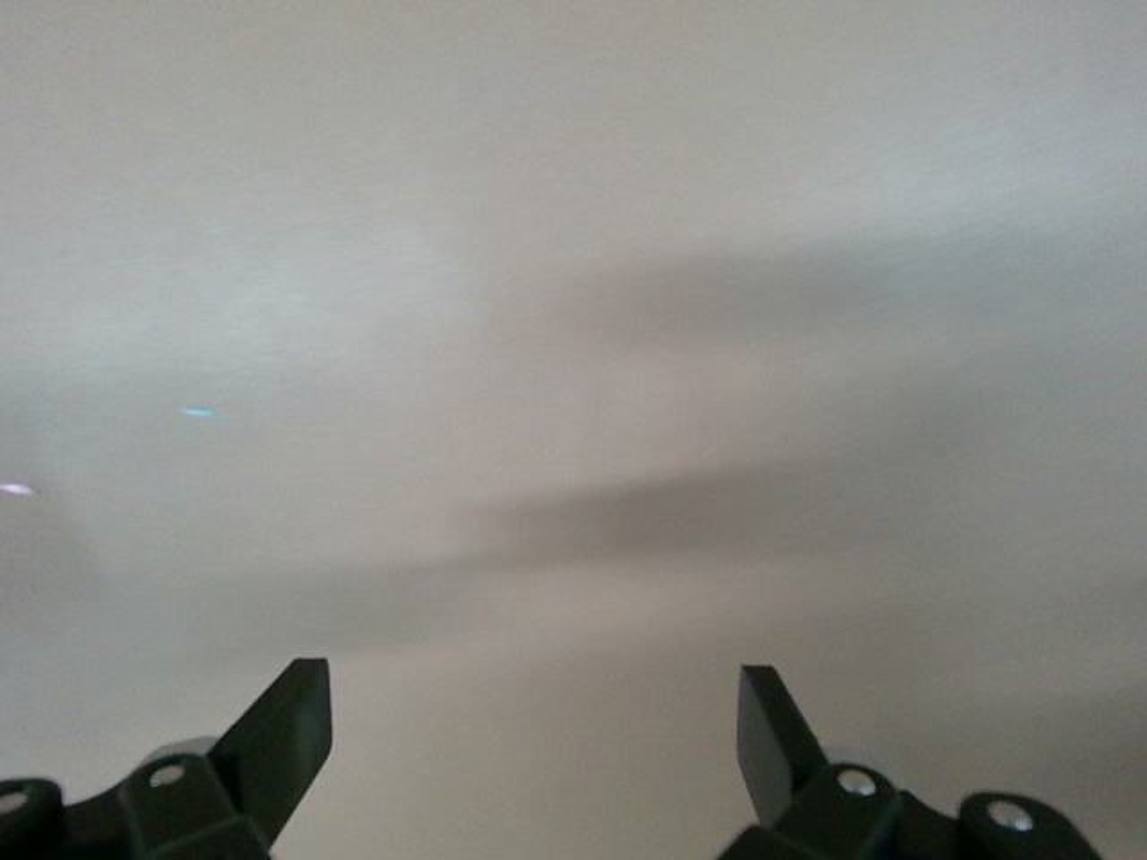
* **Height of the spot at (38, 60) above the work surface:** 0.0 cm
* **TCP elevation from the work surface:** 10.7 cm
